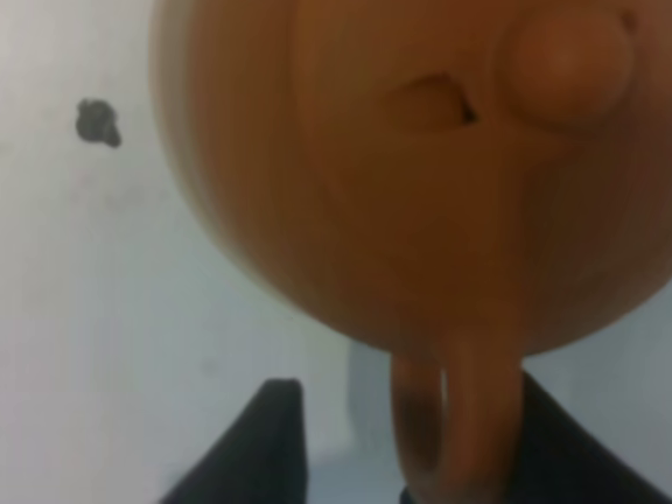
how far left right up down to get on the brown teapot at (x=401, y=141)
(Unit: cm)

0.1 to the right, 5.1 up

